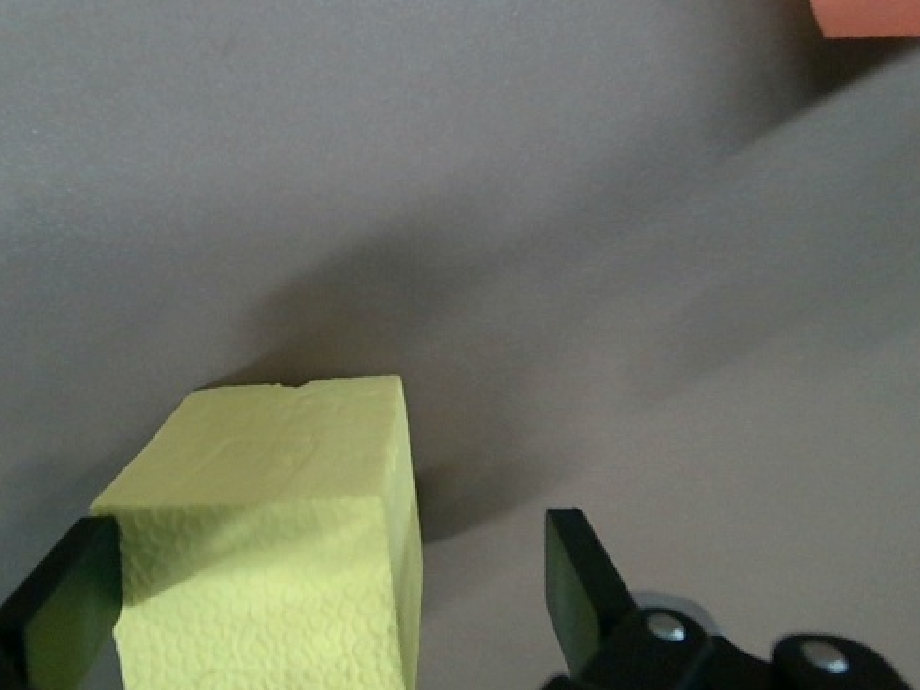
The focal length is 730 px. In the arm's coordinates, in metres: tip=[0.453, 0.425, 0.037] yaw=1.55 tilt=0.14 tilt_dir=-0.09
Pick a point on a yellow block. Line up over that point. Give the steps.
Yellow block: pixel (275, 537)
Where the gripper would land: (334, 520)
Error right in the picture ~ -0.009 m
Error up in the picture ~ 0.015 m (as if seen from straight overhead; perspective puts the point's pixel below the landing spot)
Picture right, in the arm's axes = (cos(yaw), sin(yaw)) = (cos(1.55), sin(1.55)) = (0.021, 1.000)
Picture up, in the arm's axes = (-sin(yaw), cos(yaw)) = (-1.000, 0.021)
Move = error right * picture right + error up * picture up = -0.009 * (0.021, 1.000) + 0.015 * (-1.000, 0.021) = (-0.015, -0.009) m
Target = tip + move = (0.453, 0.425) + (-0.015, -0.009) = (0.438, 0.416) m
Distance to move = sqrt((-0.015)**2 + (-0.009)**2) = 0.017 m
Lined up before moving (within 0.02 m)? 0.017 < 0.02, so yes
